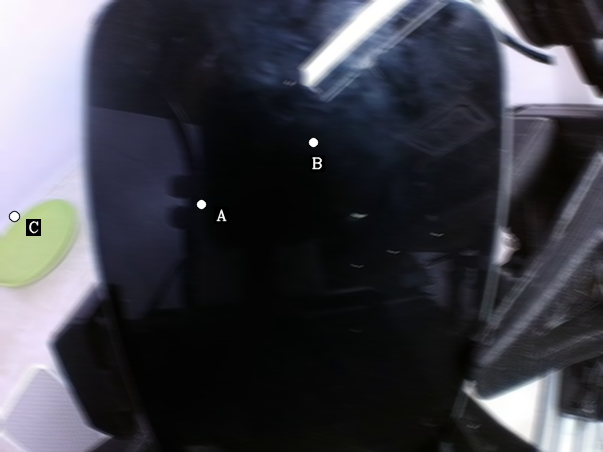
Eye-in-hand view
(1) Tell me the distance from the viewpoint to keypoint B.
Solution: 4.7 centimeters
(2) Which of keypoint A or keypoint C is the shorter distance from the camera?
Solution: keypoint A
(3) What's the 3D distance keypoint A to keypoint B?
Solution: 1.9 centimeters
